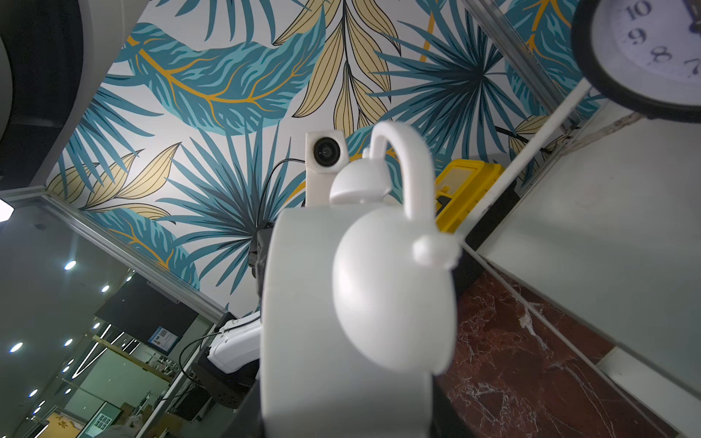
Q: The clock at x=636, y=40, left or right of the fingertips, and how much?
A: 142 millimetres to the right
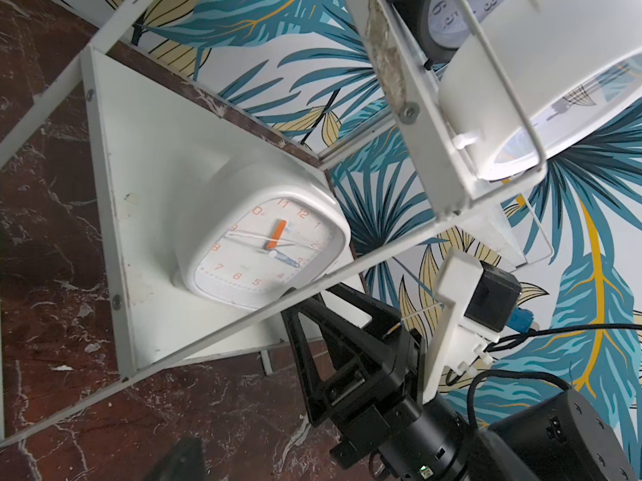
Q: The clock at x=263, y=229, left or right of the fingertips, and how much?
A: 42 millimetres to the left
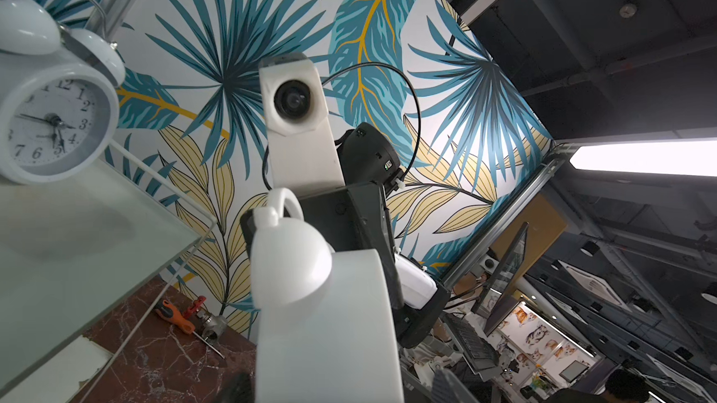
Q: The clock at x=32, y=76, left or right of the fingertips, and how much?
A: 163 millimetres to the left
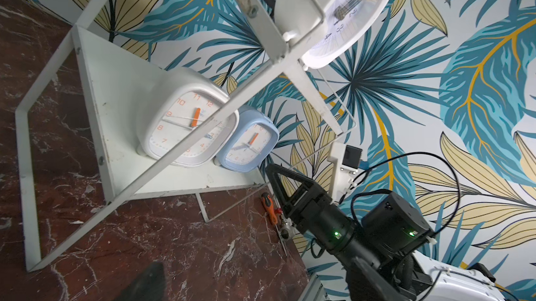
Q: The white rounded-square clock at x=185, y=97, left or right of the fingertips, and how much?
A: 66 millimetres to the left
